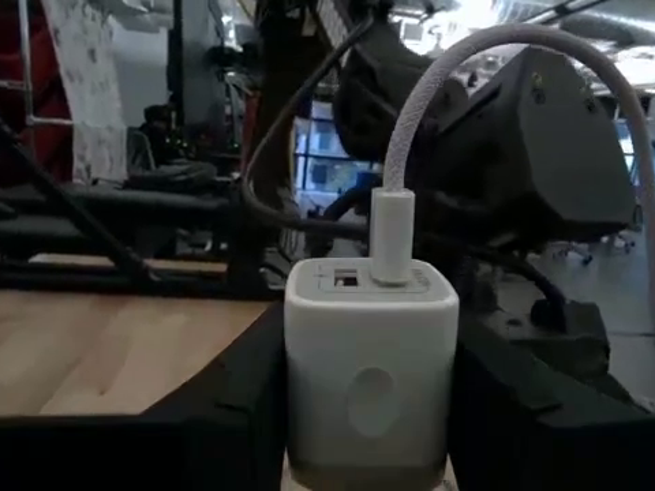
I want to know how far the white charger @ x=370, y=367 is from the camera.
7.8 centimeters.
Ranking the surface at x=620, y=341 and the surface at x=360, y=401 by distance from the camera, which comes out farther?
The surface at x=620, y=341.
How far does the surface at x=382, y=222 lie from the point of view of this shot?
8.5 centimeters.
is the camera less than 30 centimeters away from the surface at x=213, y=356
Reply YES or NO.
NO.
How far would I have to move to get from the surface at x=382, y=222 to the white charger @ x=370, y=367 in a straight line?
2.7 centimeters.
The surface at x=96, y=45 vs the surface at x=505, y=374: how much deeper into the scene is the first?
217.0 centimeters.
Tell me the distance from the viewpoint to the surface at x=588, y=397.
6.2 centimeters.
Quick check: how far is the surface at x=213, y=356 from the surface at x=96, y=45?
237.7 centimeters.
